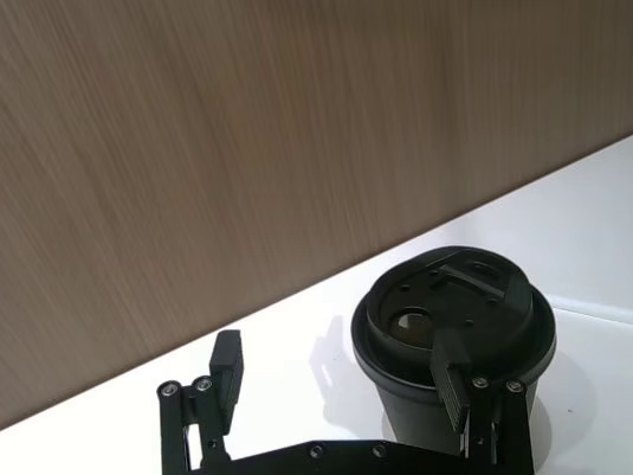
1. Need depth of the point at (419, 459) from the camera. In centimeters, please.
11.3 cm or so.
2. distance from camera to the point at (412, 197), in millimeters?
Depth: 447 mm.
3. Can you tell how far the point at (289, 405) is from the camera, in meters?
Around 0.311 m.
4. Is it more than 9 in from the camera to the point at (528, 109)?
Yes
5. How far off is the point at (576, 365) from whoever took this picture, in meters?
The point at (576, 365) sits about 0.285 m away.
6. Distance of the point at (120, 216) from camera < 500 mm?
Yes
